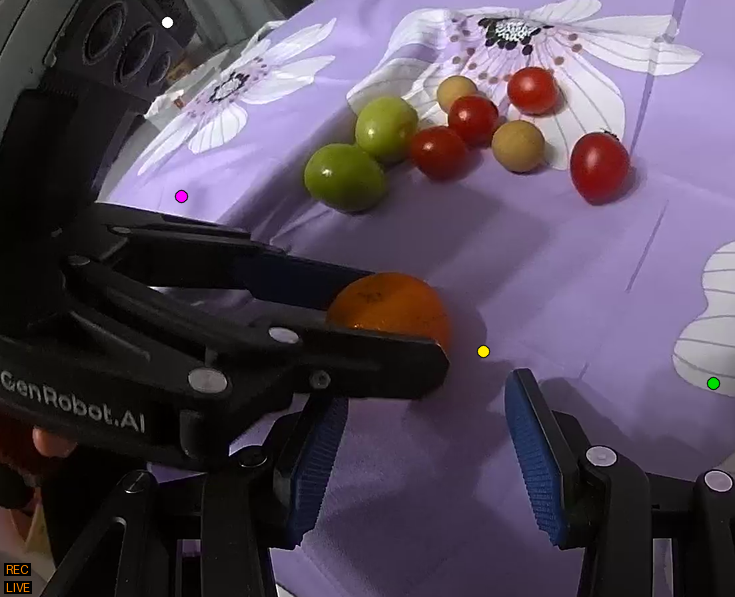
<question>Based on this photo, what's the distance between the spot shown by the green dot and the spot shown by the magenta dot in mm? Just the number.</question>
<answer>340</answer>
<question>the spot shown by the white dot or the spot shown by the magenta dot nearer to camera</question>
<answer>spot shown by the white dot</answer>
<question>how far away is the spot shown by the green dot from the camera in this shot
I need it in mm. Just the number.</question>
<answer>98</answer>
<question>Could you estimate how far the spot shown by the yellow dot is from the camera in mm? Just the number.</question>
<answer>144</answer>
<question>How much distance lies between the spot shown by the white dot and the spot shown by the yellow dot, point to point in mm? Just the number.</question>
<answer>158</answer>
